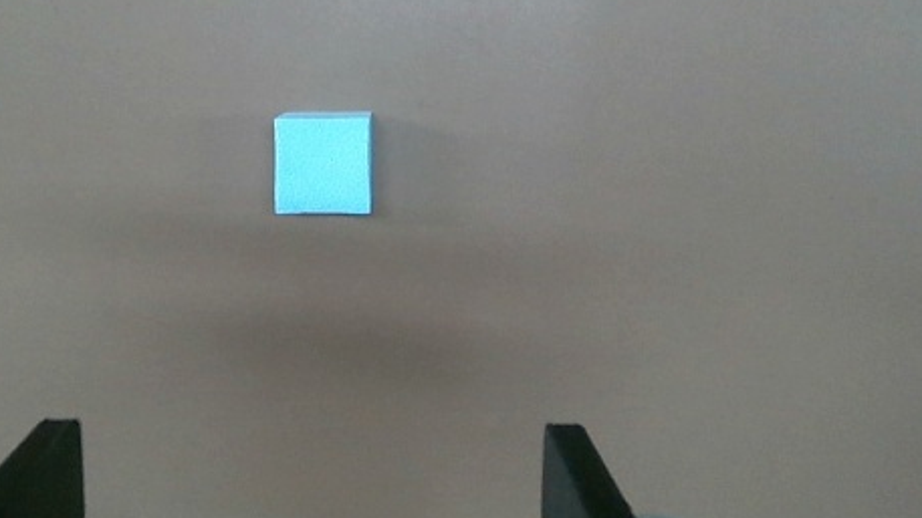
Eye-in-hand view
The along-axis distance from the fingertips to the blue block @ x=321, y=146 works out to 32.6 centimetres.
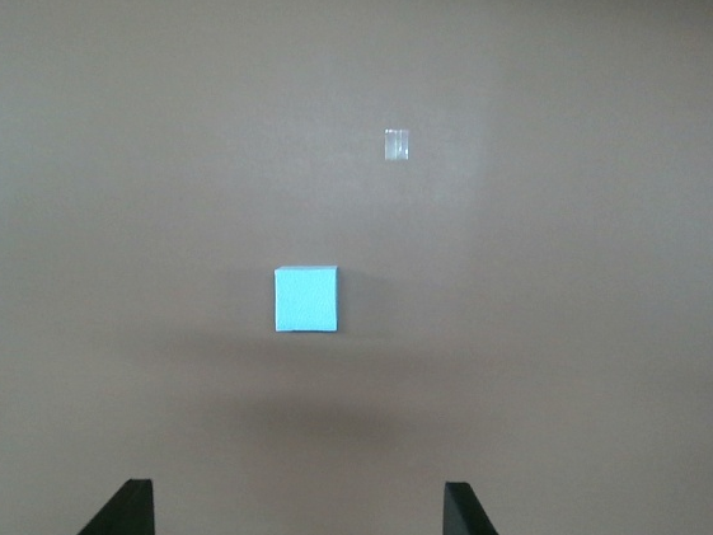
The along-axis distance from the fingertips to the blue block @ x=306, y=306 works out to 32.1 centimetres.
